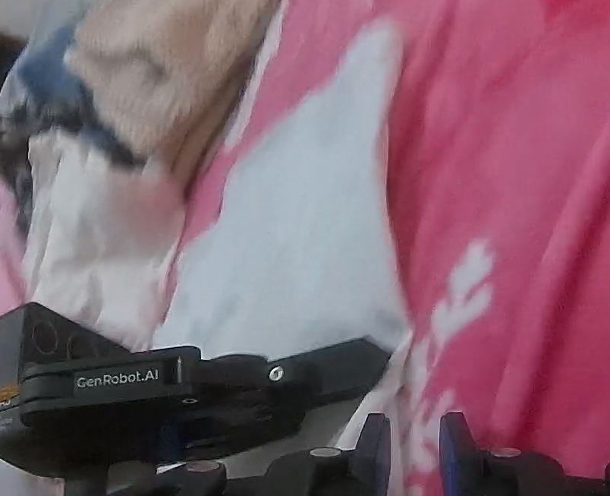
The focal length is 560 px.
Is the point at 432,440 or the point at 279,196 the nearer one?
the point at 432,440

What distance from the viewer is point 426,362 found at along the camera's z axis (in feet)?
0.638

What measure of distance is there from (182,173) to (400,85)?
485 millimetres

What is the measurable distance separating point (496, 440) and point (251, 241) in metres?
0.245

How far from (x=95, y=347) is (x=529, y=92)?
0.241 m

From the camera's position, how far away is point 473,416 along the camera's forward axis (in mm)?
163

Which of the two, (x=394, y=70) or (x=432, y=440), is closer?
(x=432, y=440)

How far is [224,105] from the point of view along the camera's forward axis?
2.234 feet

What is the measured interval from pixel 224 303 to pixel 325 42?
207 millimetres

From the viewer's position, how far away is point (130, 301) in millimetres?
662

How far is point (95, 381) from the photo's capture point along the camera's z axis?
193 mm

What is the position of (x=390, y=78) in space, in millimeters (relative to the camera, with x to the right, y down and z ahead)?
(37, -78, 251)

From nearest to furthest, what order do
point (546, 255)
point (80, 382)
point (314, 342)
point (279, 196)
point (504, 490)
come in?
point (504, 490) → point (546, 255) → point (80, 382) → point (314, 342) → point (279, 196)

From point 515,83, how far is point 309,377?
13.0 centimetres

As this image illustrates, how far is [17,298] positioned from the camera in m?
0.842

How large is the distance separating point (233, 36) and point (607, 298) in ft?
1.991

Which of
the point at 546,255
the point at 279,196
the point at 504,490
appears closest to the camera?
the point at 504,490

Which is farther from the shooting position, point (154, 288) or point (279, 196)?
point (154, 288)

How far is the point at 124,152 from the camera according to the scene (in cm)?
67.9

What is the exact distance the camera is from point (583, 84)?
0.533 ft

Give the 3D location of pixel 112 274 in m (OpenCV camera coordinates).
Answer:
(-0.243, 0.030, 0.685)

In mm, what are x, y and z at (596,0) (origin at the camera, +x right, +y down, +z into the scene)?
(101, -93, 172)

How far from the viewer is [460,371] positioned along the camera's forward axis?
17.6 centimetres
